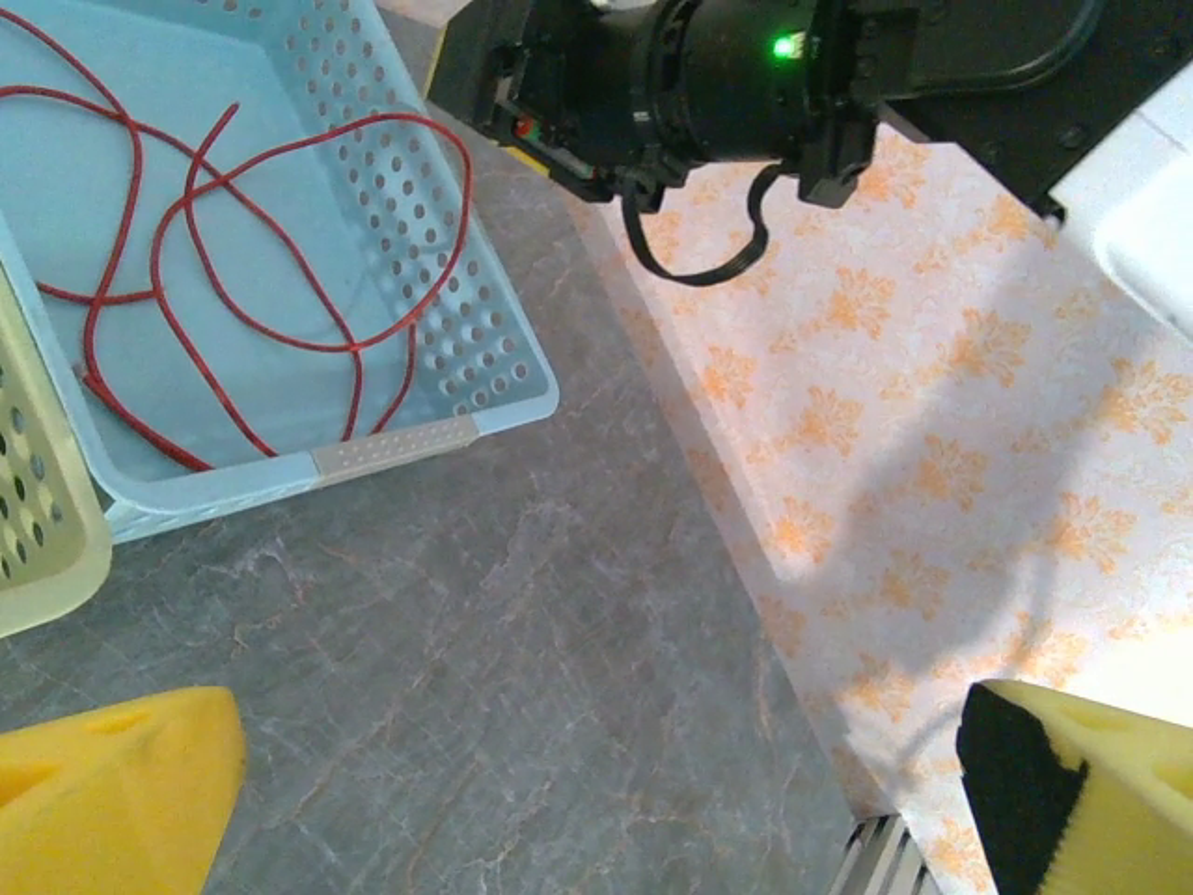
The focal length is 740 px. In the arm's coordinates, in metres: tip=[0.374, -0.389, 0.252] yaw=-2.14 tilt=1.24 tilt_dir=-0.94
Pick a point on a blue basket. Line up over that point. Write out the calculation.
Blue basket: pixel (427, 243)
Spot straight below the gripper: (60, 868)
Offset right in the picture ≈ 0.050 m
Offset up in the picture ≈ 0.291 m
Picture right, in the arm's axes = (cos(yaw), sin(yaw)) = (cos(-2.14), sin(-2.14)) = (-0.539, -0.842)
Picture up, in the arm's axes = (-sin(yaw), cos(yaw)) = (0.842, -0.539)
Move = offset right · picture right + offset up · picture up = 0.050 · (-0.539, -0.842) + 0.291 · (0.842, -0.539) = (0.218, -0.199) m
New position = tip + move = (0.374, -0.389) + (0.218, -0.199) = (0.592, -0.588) m
Length of the move = √(0.218² + (-0.199)²) = 0.295 m
Already lined up (within 0.02 m)? 0.295 ≥ 0.02, so no
